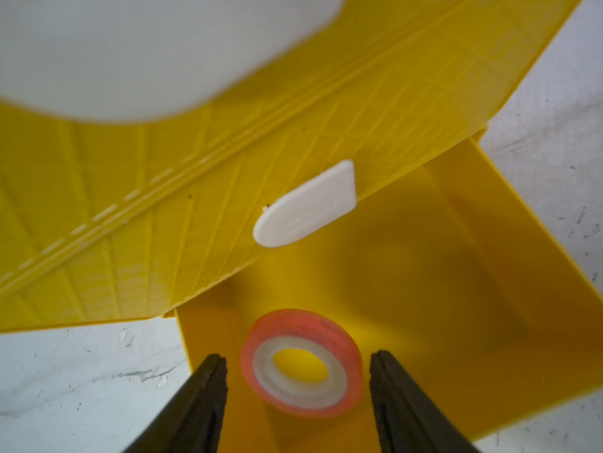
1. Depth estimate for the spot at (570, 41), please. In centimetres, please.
19.8 cm
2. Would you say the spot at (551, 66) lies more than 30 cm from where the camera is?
no
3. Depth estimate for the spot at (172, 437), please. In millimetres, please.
62 mm
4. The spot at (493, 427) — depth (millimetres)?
101 mm
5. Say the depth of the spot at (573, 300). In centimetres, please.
12.2 cm
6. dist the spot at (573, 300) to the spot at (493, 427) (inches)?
2.7 in
